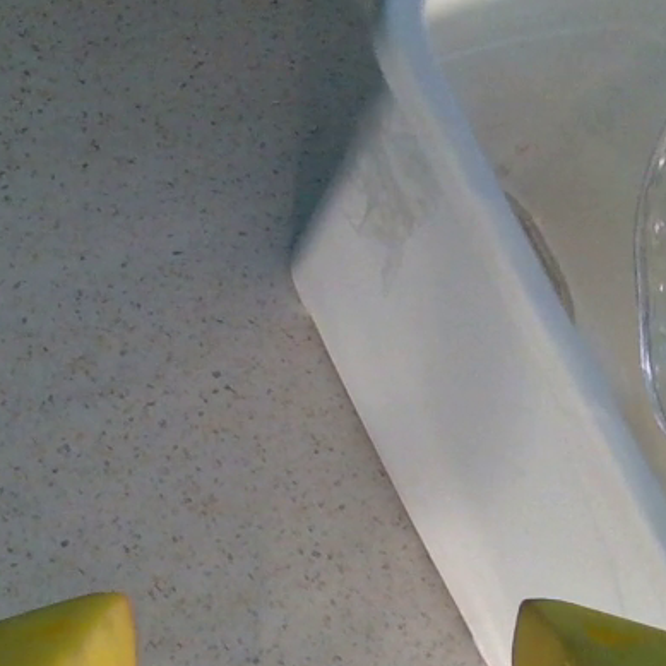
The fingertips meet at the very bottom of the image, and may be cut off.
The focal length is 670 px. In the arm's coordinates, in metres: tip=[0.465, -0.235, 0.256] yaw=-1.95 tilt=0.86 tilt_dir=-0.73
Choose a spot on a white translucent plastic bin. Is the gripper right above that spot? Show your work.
White translucent plastic bin: pixel (531, 89)
Going straight down, the gripper lands at: (129, 615)
Error right in the picture ≈ 0.167 m
Error up in the picture ≈ 0.261 m
Picture right, in the arm's axes = (cos(yaw), sin(yaw)) = (cos(-1.95), sin(-1.95)) = (-0.370, -0.929)
Picture up, in the arm's axes = (-sin(yaw), cos(yaw)) = (0.929, -0.370)
Move = error right * picture right + error up * picture up = 0.167 * (-0.370, -0.929) + 0.261 * (0.929, -0.370) = (0.181, -0.252) m
Target = tip + move = (0.465, -0.235) + (0.181, -0.252) = (0.646, -0.487) m
Distance to move = sqrt(0.181^2 + (-0.252)^2) = 0.310 m
Lined up (within 0.02 m)? 0.310 >= 0.02, so no
